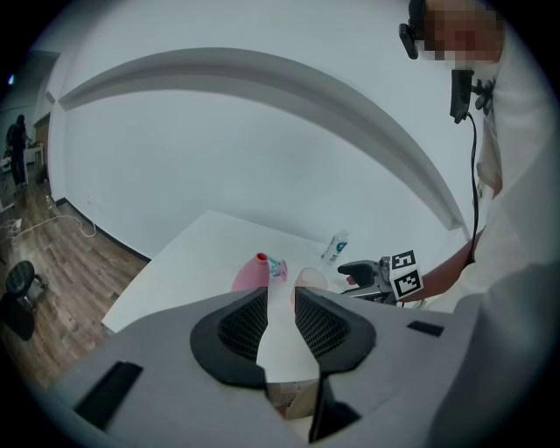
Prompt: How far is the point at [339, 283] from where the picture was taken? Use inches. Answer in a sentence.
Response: Along the camera's viewing axis, the point at [339, 283] is 19.1 in out.

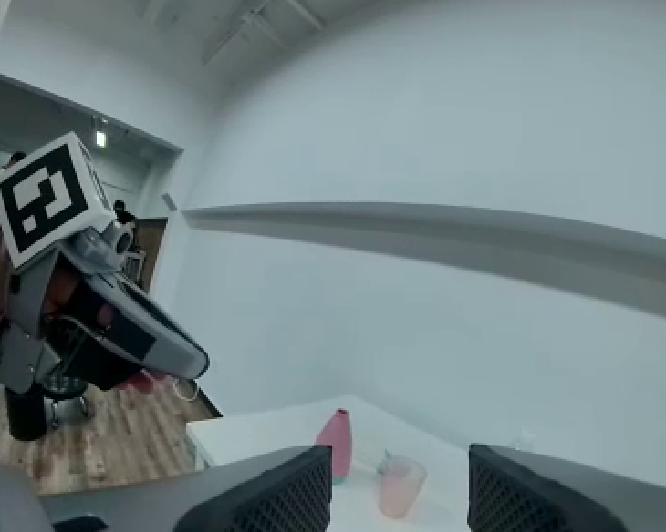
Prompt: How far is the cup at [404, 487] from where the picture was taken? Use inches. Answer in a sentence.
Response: Along the camera's viewing axis, the cup at [404, 487] is 14.6 in out.

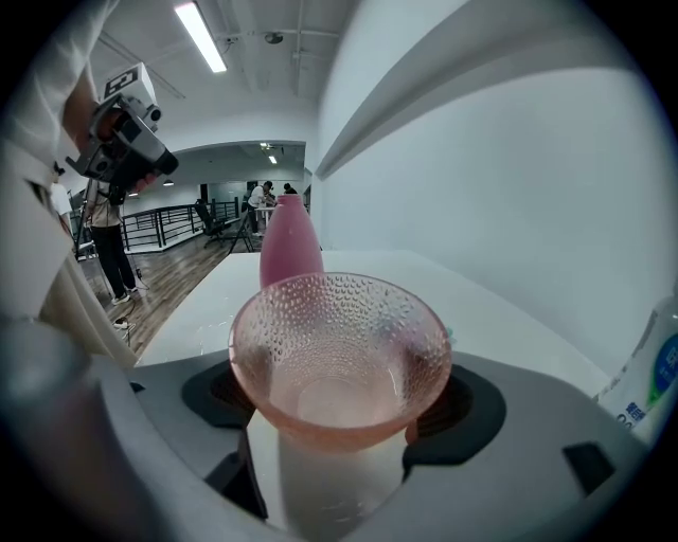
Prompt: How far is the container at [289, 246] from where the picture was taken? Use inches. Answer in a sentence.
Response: Along the camera's viewing axis, the container at [289, 246] is 6.3 in out.

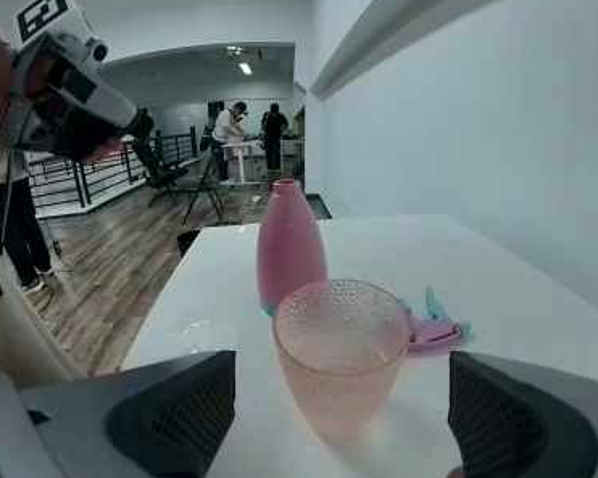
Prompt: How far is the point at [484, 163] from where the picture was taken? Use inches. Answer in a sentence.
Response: Along the camera's viewing axis, the point at [484, 163] is 18.5 in out.

